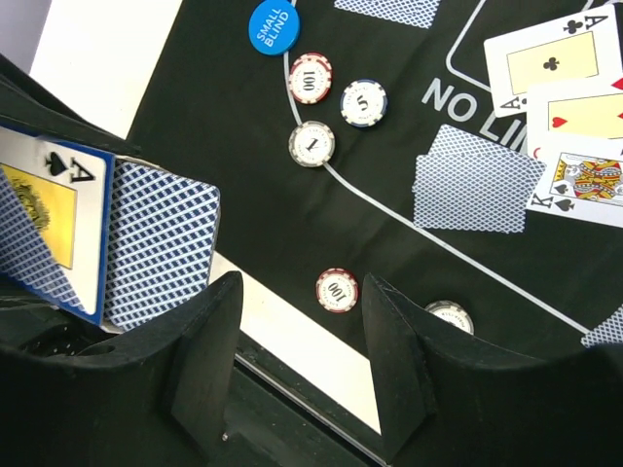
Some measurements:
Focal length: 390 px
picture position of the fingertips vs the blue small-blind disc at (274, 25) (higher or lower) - lower
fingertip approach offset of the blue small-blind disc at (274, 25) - 0.29 metres
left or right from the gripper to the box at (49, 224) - left
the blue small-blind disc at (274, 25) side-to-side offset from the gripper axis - left by 0.03 metres
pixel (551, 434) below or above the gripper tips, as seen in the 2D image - below
